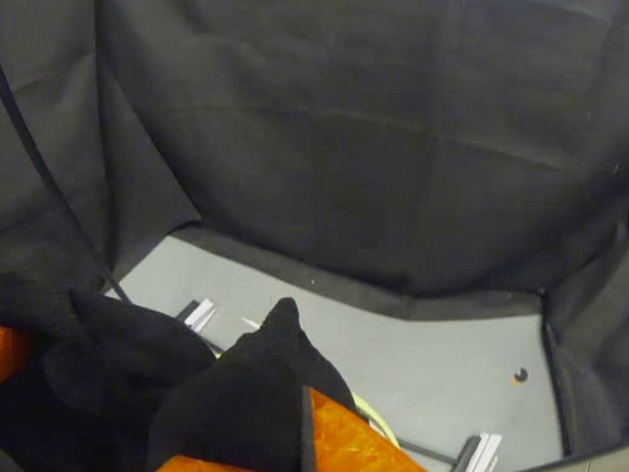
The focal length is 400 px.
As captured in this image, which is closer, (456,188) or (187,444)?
(187,444)

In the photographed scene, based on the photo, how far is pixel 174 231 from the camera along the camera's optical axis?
1122mm

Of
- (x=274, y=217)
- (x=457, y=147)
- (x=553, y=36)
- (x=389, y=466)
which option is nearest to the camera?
(x=389, y=466)

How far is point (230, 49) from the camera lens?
75.0 centimetres

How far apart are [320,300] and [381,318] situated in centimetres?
16.9

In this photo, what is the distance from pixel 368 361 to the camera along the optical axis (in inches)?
34.57

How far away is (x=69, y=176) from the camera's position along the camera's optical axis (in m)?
0.800

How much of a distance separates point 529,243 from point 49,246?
1.222 metres

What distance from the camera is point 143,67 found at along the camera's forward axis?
32.16 inches

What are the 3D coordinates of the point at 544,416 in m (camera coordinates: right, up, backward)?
(0.591, -0.519, -0.770)

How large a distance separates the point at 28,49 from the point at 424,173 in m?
0.941

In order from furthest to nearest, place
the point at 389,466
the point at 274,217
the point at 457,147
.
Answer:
the point at 274,217
the point at 457,147
the point at 389,466

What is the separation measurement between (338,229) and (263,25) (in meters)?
0.584

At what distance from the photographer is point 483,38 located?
59.8 centimetres

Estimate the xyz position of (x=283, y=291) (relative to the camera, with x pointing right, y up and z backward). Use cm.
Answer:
(-7.9, -16.6, -101.5)

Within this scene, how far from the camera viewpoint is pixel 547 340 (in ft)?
3.106

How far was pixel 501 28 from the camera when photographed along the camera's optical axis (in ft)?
1.881

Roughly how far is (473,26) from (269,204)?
2.260 feet

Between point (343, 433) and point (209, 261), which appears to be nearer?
point (343, 433)

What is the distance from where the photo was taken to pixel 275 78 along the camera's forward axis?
77.0 centimetres

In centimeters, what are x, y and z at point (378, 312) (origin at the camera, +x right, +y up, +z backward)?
(16.8, -22.7, -100.1)

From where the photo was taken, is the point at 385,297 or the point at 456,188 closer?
the point at 456,188

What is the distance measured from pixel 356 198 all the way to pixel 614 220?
680 millimetres
